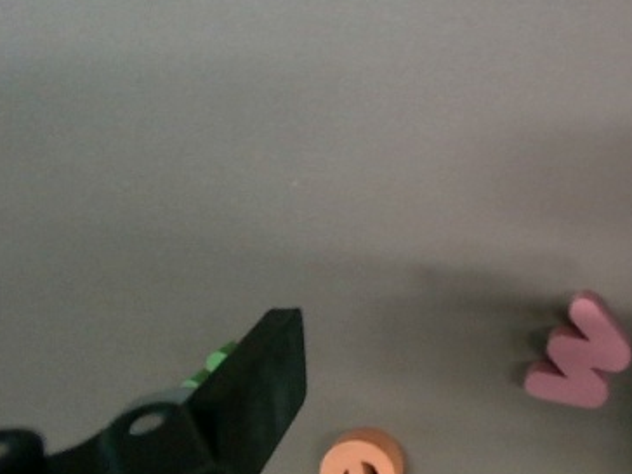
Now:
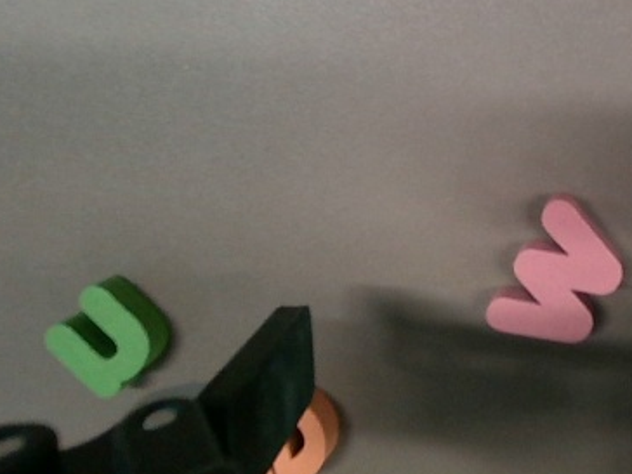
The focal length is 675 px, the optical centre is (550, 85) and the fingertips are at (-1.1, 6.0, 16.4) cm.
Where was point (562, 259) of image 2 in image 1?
[584, 344]
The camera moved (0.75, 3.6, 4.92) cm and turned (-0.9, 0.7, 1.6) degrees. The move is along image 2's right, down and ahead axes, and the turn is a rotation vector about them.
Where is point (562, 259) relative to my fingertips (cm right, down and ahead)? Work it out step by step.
Match in image 1: (584, 344)
Lens distortion: small
Corrected for the turn = (584, 344) rotated by (0.9, -0.7, -1.6) degrees = (583, 331)
Disparity in y = 331 − 259 = 72 px
Pixels from centre = 331 − 85 = 246 px
Depth = (focal length × move down − pixels from centre × move ahead) / disparity = (675 × 3.6 − 246 × 4.92) / 72 = (2430 − 1210.32) / 72 = 1219.68 / 72 = 16.9 cm
Right of the camera = (x − centre x) × depth / focal length = (562 − 550) × 16.9 / 675 = 0.3 cm
Down from the camera = (y − centre y) × depth / focal length = (259 − 85) × 16.9 / 675 = 4.4 cm
Offset = (right, down, depth) − fingertips = (0.3, 4.4, 16.9) − (-1.1, 6.0, 16.4) = (1.4, -1.6, 0.5) cm
Would closing now pinch that exact spot? maybe
